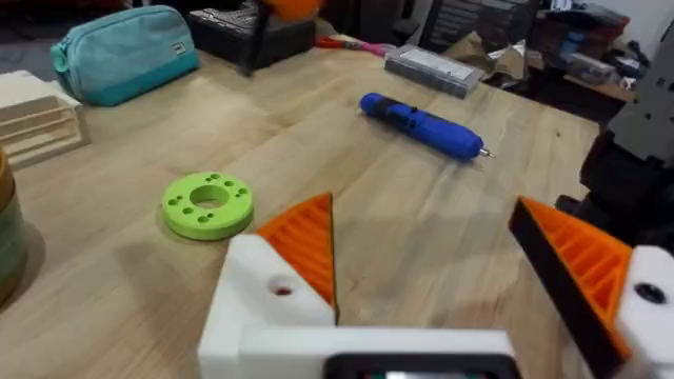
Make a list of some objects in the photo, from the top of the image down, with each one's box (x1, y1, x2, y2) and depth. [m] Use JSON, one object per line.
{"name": "black mesh chair", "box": [419, 0, 539, 53], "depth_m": 1.707}
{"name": "black case", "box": [186, 4, 315, 69], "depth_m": 0.687}
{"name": "teal pencil case", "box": [51, 5, 199, 106], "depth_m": 0.512}
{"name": "crumpled brown paper", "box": [443, 32, 526, 81], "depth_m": 1.668}
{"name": "beige plastic tray", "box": [0, 71, 90, 169], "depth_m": 0.413}
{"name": "blue electric screwdriver", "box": [360, 93, 493, 161], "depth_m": 0.559}
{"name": "green round disc", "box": [162, 173, 254, 240], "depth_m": 0.403}

